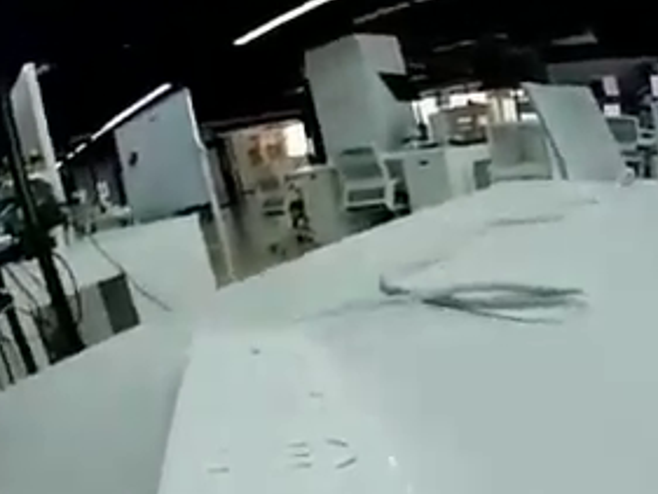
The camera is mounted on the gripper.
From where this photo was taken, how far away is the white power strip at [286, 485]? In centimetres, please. From the viewpoint of this photo, the white power strip at [286, 485] is 12.0 centimetres away.
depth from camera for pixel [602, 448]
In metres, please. In this image, the depth of pixel [602, 448] is roughly 0.173 metres.
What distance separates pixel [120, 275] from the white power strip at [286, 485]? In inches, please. The actual distance between pixel [120, 275] and the white power strip at [286, 485] is close to 73.9 inches.
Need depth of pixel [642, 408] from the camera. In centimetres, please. Measured from the camera, pixel [642, 408] is 19.2 centimetres away.
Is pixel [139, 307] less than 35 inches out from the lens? No
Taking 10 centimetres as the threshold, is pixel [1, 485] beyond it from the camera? Yes
